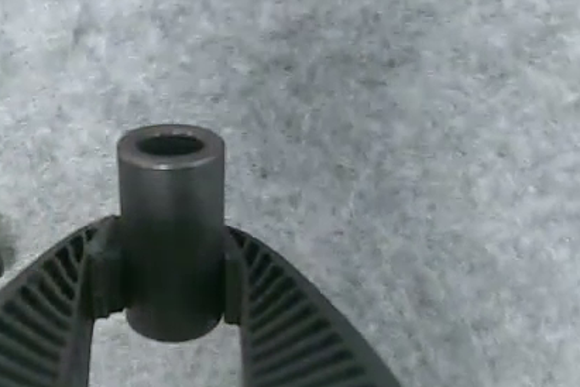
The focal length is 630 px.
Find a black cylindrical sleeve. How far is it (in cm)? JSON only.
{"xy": [170, 199], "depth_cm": 11.0}
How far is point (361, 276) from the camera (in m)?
0.206
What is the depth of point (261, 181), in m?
0.213
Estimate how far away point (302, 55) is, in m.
0.219
